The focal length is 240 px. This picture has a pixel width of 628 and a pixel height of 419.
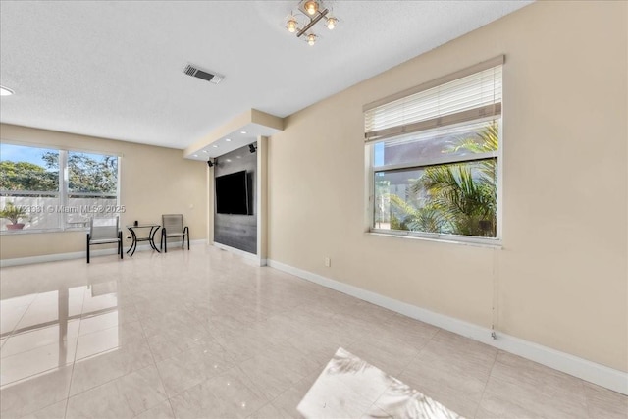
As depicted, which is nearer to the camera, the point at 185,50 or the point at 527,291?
the point at 527,291

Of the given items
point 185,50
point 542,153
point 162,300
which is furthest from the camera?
point 162,300

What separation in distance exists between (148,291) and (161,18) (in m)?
3.13

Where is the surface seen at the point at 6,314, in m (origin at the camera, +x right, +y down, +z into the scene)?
(-3.26, 1.11, 2.55)

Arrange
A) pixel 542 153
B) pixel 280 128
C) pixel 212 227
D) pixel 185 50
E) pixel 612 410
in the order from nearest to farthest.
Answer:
pixel 612 410 → pixel 542 153 → pixel 185 50 → pixel 280 128 → pixel 212 227

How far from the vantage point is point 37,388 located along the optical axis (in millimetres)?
1539

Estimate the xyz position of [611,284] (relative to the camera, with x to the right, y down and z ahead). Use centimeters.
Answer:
(195, 49, 158)

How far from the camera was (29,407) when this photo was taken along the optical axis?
1.38 meters

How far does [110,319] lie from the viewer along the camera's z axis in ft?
8.09

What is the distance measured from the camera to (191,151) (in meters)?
6.24

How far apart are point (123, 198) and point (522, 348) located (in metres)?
7.57

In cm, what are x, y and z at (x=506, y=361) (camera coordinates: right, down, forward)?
(147, 116, 183)

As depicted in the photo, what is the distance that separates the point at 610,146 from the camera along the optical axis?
158cm

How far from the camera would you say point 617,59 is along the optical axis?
1562 millimetres

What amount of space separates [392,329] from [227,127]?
423cm

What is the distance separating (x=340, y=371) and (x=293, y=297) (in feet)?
4.68

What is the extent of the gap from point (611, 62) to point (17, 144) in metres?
8.32

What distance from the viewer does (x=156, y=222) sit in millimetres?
6410

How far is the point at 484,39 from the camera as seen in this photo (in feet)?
6.90

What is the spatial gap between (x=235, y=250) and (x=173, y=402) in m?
4.47

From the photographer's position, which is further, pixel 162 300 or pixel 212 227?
pixel 212 227

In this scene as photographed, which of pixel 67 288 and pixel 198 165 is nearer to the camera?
pixel 67 288

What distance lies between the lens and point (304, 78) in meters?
2.99
